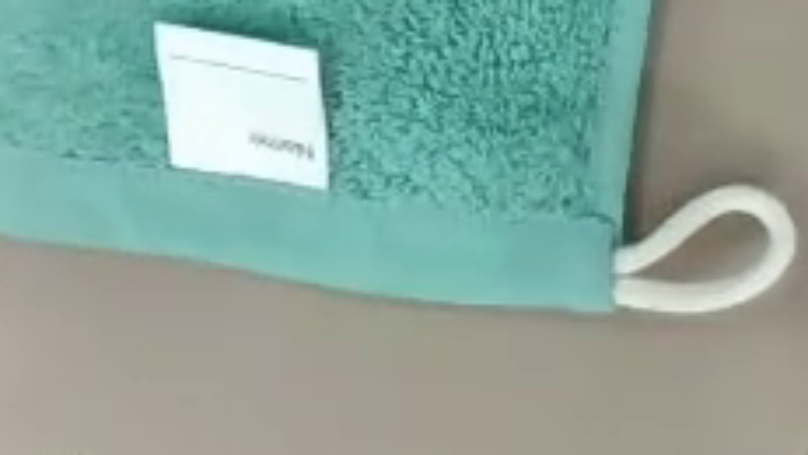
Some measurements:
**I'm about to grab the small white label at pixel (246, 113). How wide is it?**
roughly 3.0 centimetres

